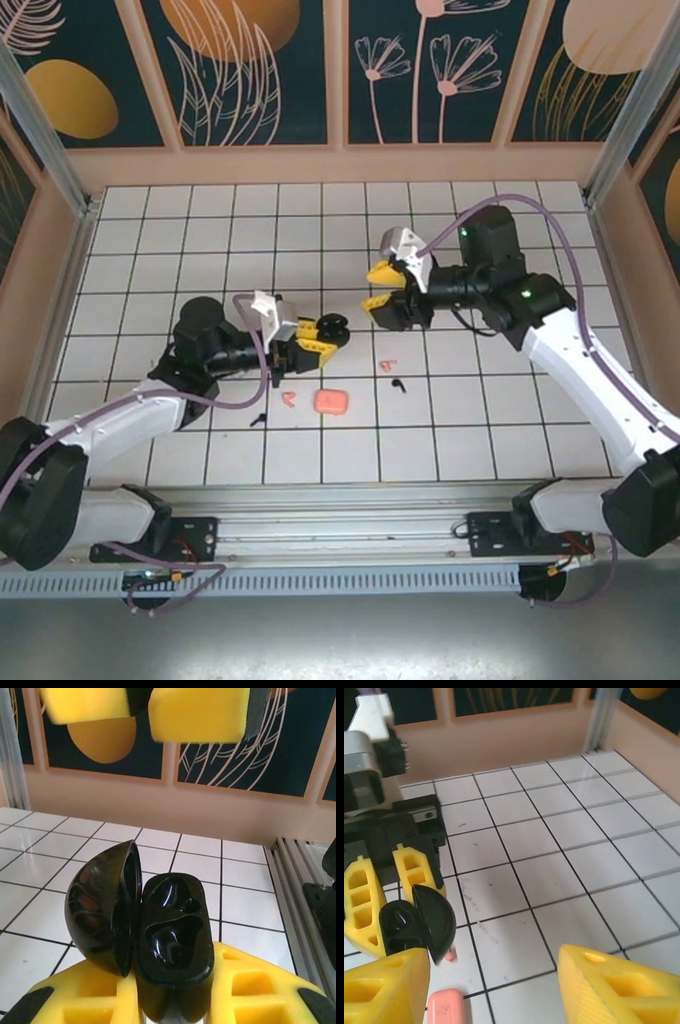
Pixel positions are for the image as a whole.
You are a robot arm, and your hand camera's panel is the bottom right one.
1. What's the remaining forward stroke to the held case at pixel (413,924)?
2.0in
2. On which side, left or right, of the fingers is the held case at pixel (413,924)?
left
